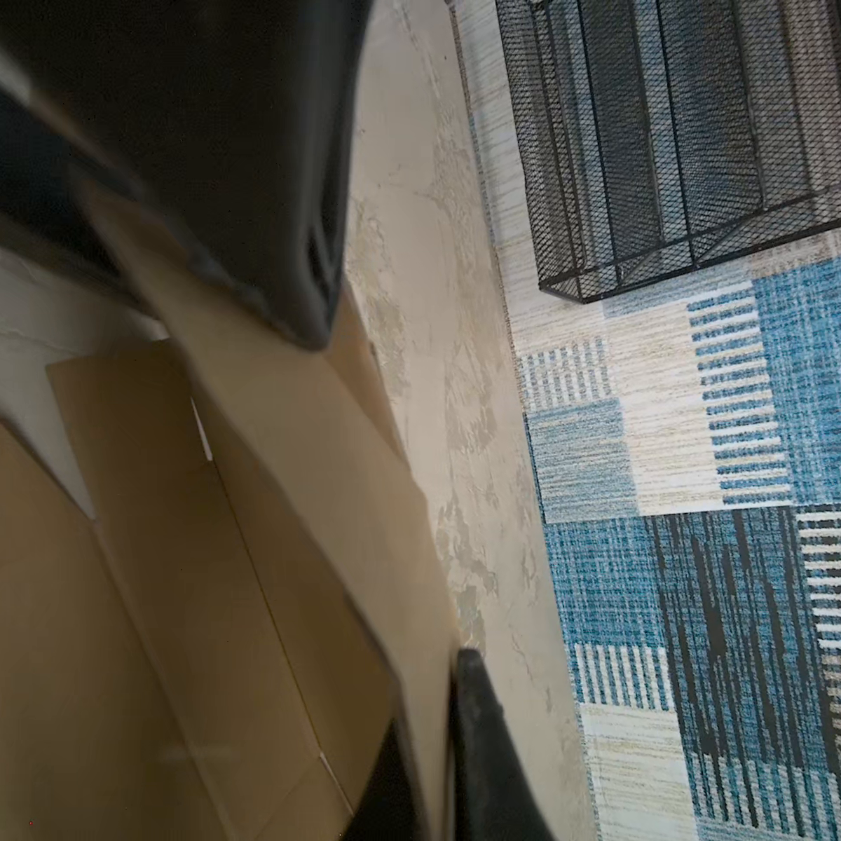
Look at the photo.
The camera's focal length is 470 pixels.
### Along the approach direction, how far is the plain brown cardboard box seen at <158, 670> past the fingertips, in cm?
Roughly 5.9 cm.

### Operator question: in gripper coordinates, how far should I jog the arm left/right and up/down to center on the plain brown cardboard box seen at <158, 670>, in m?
0.113 m to the left / 0.075 m down.

